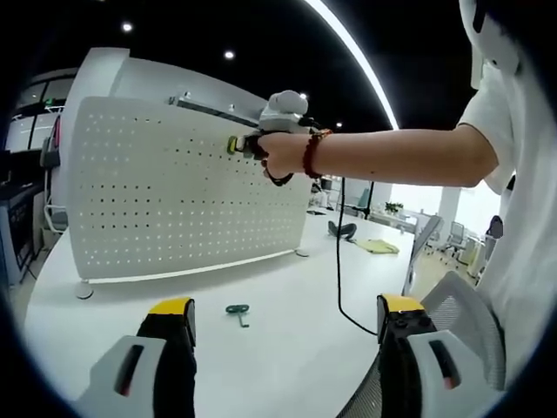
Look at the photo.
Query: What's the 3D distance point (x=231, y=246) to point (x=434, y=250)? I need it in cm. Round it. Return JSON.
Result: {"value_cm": 547}
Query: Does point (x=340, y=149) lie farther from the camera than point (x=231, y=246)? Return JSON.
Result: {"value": false}
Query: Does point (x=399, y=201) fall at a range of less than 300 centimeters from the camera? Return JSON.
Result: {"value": false}
